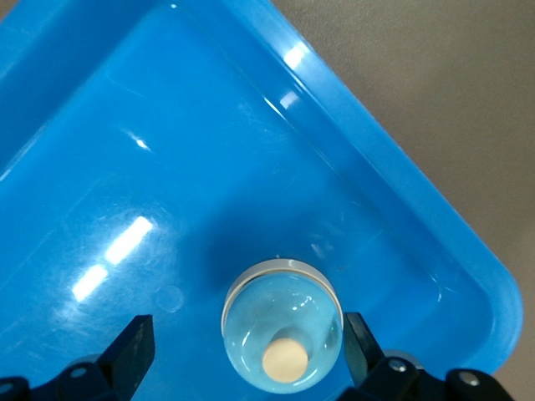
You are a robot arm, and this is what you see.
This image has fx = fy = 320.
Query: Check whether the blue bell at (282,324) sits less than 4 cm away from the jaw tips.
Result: yes
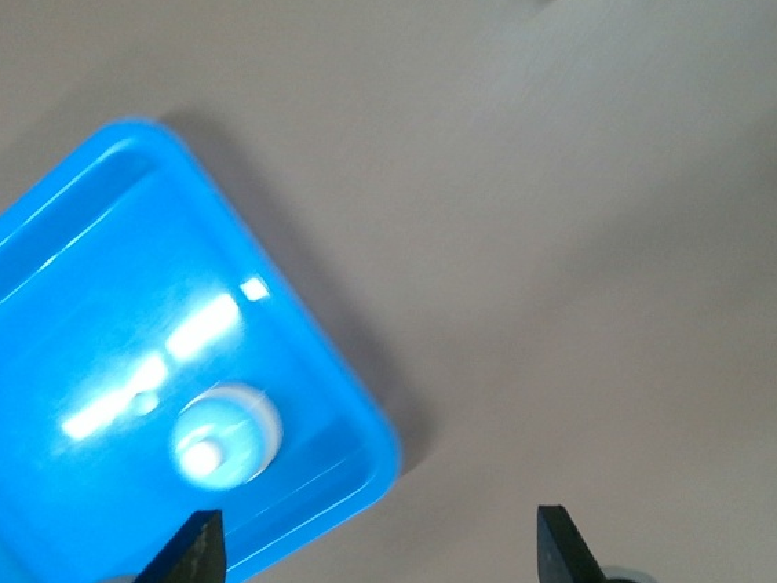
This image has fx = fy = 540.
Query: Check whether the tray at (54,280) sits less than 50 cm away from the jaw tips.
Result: yes
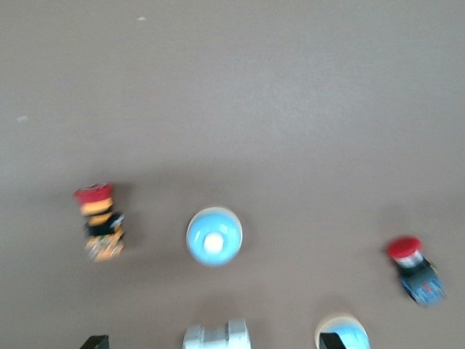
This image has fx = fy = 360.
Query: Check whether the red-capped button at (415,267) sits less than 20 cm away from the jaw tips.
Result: no
